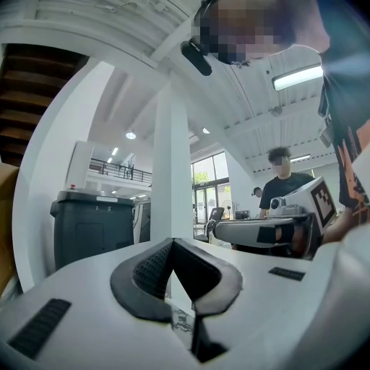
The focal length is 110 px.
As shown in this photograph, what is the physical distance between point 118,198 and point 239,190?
4.483 meters

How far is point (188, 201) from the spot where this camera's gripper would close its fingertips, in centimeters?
64.2

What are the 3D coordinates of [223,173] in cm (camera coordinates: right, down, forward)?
(159.7, -46.7, 451.5)

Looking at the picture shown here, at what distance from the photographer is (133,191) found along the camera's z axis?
5065 mm

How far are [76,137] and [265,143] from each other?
389.9 centimetres

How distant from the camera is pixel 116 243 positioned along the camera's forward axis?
0.584 meters

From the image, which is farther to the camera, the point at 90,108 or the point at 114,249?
the point at 90,108

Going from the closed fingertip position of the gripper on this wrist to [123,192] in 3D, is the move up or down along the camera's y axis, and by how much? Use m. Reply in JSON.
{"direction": "down", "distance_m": 0.299}

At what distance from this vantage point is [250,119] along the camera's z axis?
71.15 inches

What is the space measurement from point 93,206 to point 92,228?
0.439ft

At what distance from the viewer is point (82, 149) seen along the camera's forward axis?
1144 millimetres

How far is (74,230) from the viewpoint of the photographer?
387mm

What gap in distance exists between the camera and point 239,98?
1397 mm

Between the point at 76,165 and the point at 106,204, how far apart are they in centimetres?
117.2

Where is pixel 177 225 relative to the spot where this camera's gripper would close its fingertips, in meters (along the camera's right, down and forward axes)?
(-0.033, 0.193, 0.533)

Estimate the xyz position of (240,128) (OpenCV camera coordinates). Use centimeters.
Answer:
(112.3, -110.7, 195.8)

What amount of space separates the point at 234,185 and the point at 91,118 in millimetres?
4954

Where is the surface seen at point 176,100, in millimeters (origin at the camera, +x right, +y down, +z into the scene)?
(-68, -826, 900)

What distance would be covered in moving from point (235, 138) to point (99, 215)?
2826mm

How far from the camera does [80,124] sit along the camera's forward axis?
935mm

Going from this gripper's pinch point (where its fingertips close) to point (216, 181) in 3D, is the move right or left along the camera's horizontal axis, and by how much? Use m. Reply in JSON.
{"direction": "right", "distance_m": 1.348}

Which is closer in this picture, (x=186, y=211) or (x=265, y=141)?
(x=186, y=211)

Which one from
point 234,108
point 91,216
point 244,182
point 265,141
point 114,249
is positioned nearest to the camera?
point 91,216

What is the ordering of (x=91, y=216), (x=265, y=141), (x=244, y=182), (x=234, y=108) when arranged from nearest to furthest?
(x=91, y=216) → (x=234, y=108) → (x=265, y=141) → (x=244, y=182)

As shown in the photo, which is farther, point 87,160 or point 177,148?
point 87,160

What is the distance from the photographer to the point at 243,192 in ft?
13.653

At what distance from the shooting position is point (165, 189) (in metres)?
0.697
